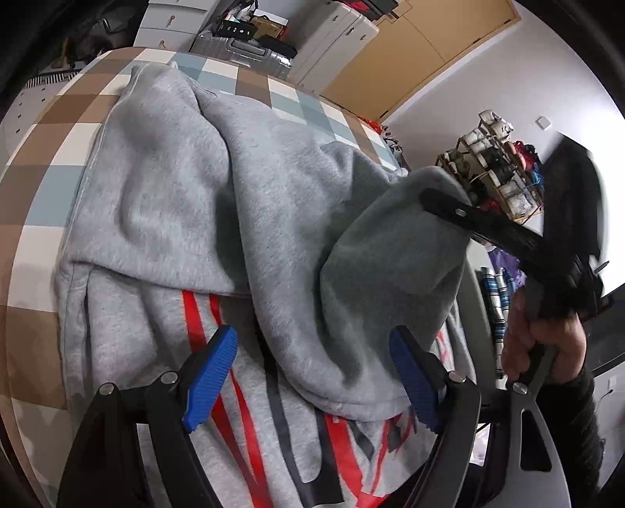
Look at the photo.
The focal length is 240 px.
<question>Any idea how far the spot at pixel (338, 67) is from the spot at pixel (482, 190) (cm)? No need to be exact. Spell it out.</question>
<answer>one hundred two centimetres</answer>
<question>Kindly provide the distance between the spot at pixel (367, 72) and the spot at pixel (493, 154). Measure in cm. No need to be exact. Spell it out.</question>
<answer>one hundred five centimetres</answer>
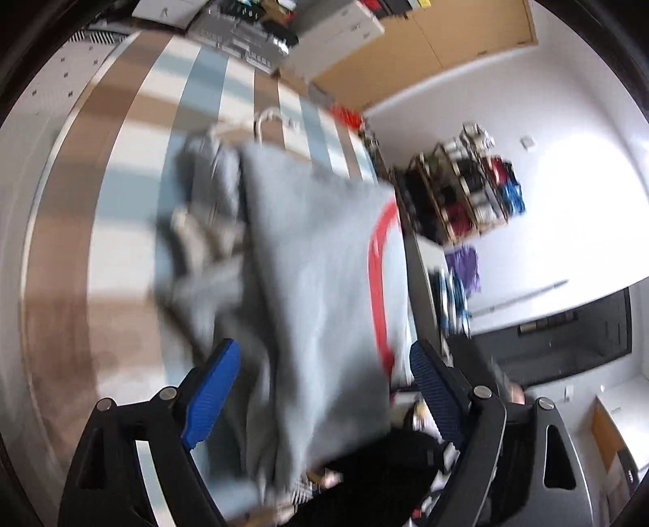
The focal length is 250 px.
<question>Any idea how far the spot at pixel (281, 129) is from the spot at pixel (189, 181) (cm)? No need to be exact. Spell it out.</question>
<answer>twenty-two centimetres</answer>
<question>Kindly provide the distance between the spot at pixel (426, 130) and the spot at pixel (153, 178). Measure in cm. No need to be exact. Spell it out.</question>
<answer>one hundred eighty-five centimetres</answer>
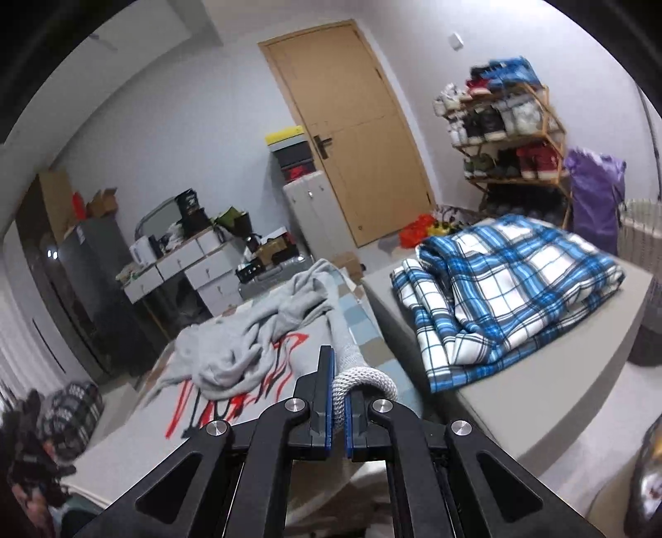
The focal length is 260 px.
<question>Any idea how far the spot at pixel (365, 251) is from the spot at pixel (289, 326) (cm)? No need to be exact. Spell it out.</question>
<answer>one hundred fifty-three centimetres</answer>
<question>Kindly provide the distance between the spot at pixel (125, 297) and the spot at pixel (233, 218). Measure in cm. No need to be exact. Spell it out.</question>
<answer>one hundred one centimetres</answer>
